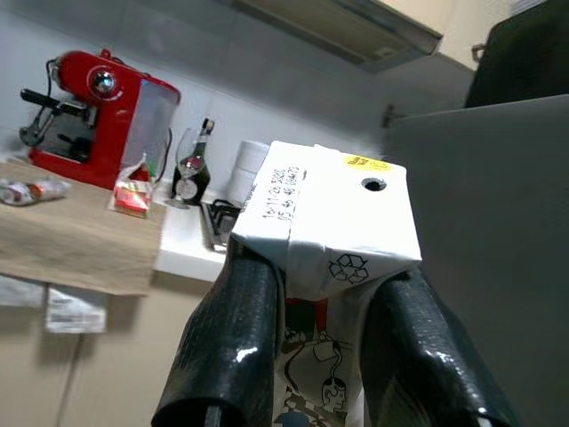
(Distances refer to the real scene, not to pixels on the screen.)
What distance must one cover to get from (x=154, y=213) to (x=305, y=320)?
2.350 ft

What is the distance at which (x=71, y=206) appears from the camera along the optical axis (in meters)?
0.577

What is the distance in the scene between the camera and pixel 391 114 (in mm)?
1221

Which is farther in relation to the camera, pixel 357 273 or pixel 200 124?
pixel 200 124

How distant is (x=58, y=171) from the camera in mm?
791

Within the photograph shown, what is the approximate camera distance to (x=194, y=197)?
975mm

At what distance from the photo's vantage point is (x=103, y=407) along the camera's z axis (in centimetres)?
57.3

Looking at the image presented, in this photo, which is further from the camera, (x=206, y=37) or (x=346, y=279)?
(x=206, y=37)

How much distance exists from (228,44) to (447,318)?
3.656ft

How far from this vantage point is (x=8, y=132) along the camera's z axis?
0.934 metres

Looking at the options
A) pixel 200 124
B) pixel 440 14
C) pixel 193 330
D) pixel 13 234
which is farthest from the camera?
pixel 200 124

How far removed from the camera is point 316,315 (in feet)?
0.259

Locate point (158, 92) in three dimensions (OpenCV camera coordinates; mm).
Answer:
(-290, -271, 820)

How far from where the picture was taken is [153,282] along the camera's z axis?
0.550 m

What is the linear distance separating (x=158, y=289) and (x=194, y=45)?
0.749 meters

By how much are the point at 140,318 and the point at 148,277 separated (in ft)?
0.277

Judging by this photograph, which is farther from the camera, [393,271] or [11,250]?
[11,250]

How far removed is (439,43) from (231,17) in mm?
573

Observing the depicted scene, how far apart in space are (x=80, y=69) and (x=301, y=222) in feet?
2.886

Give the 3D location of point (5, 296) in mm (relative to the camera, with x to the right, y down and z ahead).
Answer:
(-365, 113, 467)

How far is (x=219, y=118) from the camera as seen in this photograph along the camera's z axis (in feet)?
3.507

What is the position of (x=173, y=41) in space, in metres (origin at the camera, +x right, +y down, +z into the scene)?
(-0.310, -0.471, 0.996)

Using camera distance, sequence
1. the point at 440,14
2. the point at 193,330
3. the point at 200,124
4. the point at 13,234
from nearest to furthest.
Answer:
the point at 193,330 < the point at 13,234 < the point at 440,14 < the point at 200,124
